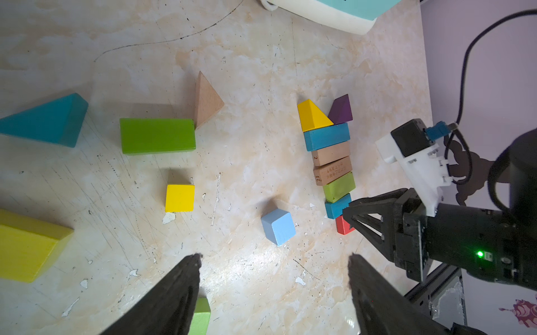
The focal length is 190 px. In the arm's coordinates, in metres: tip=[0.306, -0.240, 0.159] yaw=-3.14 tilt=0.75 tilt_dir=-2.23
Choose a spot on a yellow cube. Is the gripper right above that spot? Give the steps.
Yellow cube: at (179, 198)
Where the gripper would land: (209, 218)
Error right in the image: about -0.035 m
Error up in the image: about 0.025 m
Image right, in the arm's axes = (cos(yaw), sin(yaw)) = (cos(-3.14), sin(-3.14)) = (-1.000, -0.002)
Image up, in the arm's axes = (-sin(yaw), cos(yaw)) = (0.002, -1.000)
Move = error right * image right + error up * image up = -0.035 * (-1.000, -0.002) + 0.025 * (0.002, -1.000) = (0.035, -0.025) m
New position = tip + move = (0.306, -0.240) + (0.035, -0.025) = (0.341, -0.265) m
Length of the move = sqrt(0.035^2 + (-0.025)^2) = 0.043 m
Lined up (within 0.02 m)? 0.043 >= 0.02, so no
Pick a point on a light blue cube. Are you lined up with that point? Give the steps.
Light blue cube: at (277, 227)
Where the gripper would land: (209, 218)
Error right in the image: about 0.075 m
Error up in the image: about -0.013 m
Image right, in the arm's axes = (cos(yaw), sin(yaw)) = (cos(-3.14), sin(-3.14)) = (-1.000, -0.002)
Image up, in the arm's axes = (-sin(yaw), cos(yaw)) = (0.002, -1.000)
Move = error right * image right + error up * image up = 0.075 * (-1.000, -0.002) + (-0.013) * (0.002, -1.000) = (-0.075, 0.013) m
New position = tip + move = (0.306, -0.240) + (-0.075, 0.013) = (0.231, -0.227) m
Length of the move = sqrt((-0.075)^2 + 0.013^2) = 0.076 m
Lined up (within 0.02 m)? 0.076 >= 0.02, so no
